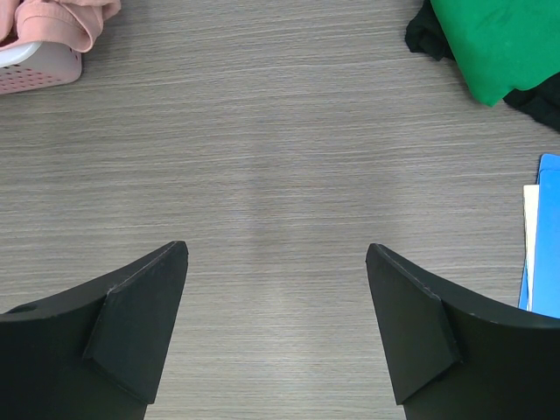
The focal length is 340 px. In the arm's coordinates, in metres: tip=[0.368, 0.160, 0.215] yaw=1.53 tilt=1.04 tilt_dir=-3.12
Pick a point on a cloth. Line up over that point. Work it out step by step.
Cloth: at (71, 22)
Where the gripper would land: (301, 259)
Error right in the picture ≈ -0.195 m
Error up in the picture ≈ 0.204 m
Picture right, in the arm's axes = (cos(yaw), sin(yaw)) = (cos(1.53), sin(1.53)) = (0.041, 0.999)
Picture up, in the arm's axes = (-sin(yaw), cos(yaw)) = (-0.999, 0.041)
Move = error right × picture right + error up × picture up = -0.195 × (0.041, 0.999) + 0.204 × (-0.999, 0.041) = (-0.212, -0.186) m
Goal = tip + move = (0.368, 0.160) + (-0.212, -0.186) = (0.156, -0.026) m
Length of the move = √((-0.212)² + (-0.186)²) = 0.282 m
Already lined up (within 0.02 m)? 0.282 ≥ 0.02, so no
